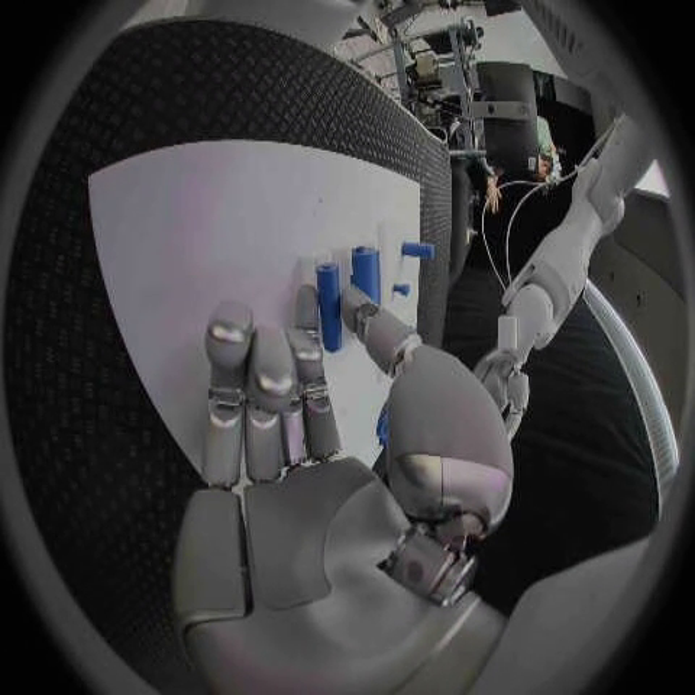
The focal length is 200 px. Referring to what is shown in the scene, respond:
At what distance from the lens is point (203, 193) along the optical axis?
0.073m

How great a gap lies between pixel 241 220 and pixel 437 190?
0.472 m

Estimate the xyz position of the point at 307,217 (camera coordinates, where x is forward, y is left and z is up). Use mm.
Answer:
(128, 25, 75)

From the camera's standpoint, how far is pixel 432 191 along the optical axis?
34.7 cm

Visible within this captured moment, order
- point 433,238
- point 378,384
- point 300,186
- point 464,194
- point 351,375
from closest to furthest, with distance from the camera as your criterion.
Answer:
point 300,186 → point 351,375 → point 378,384 → point 433,238 → point 464,194

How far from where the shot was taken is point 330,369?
7.15 inches

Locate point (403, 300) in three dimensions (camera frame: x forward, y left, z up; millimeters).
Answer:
(291, -94, 57)

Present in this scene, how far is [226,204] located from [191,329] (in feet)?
0.188

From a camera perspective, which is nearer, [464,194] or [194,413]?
[194,413]

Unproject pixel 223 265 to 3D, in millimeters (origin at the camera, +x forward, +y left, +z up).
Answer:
(92, 66, 36)

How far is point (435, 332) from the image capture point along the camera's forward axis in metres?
0.569

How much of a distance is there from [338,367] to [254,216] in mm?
131

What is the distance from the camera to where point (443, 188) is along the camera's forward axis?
42.2 cm

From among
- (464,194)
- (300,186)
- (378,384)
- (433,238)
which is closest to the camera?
(300,186)

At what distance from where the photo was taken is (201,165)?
0.224ft

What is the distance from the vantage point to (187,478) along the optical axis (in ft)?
0.304

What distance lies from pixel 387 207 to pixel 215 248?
19.4 cm

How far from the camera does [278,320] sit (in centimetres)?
12.9

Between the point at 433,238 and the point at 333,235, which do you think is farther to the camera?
the point at 433,238

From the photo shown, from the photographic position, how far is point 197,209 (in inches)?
2.89

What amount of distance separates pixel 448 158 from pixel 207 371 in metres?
0.686

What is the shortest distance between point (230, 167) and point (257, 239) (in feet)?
0.127

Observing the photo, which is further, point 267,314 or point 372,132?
point 372,132
